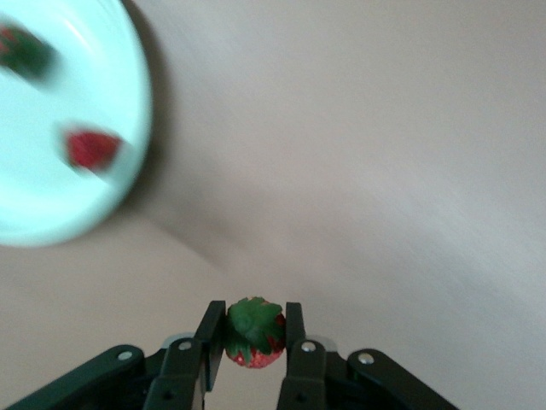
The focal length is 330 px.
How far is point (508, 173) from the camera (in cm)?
21.7
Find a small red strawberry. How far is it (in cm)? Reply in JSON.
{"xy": [252, 336], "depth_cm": 13.5}
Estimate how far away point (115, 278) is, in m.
0.250
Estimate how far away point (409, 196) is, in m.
0.224
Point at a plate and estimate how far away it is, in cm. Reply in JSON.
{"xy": [90, 81], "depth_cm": 21.8}
